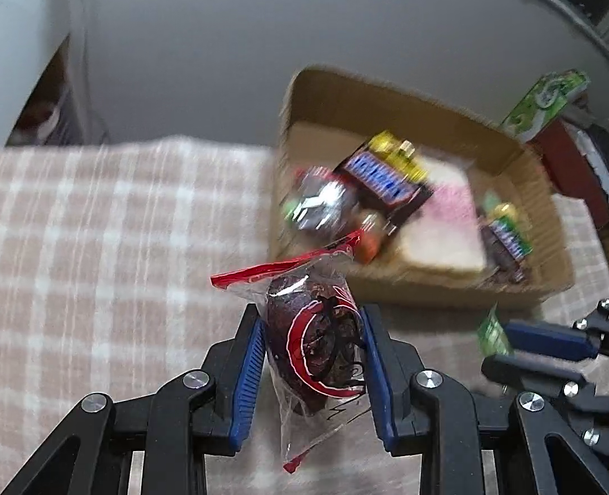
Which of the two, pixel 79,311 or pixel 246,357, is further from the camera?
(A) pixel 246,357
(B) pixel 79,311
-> B
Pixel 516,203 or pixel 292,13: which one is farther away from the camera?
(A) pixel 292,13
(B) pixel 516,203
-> A
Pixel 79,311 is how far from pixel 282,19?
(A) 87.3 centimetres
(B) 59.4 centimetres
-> B
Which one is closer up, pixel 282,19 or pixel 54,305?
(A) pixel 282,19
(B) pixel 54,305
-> B
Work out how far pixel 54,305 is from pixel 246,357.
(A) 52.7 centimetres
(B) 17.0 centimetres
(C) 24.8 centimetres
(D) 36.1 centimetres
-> B
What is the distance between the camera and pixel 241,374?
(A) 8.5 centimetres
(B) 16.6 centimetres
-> A
